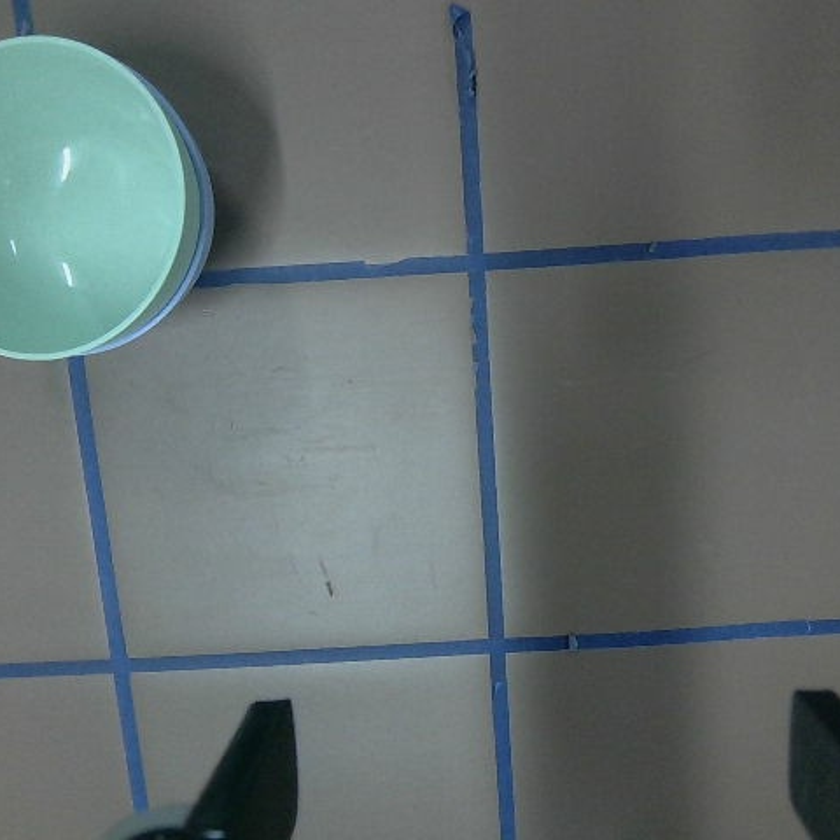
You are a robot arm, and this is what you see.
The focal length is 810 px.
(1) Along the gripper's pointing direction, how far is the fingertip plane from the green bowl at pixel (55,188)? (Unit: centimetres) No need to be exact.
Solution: Approximately 30 centimetres
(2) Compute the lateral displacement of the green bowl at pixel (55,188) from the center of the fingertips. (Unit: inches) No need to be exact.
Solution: Left by 10 inches
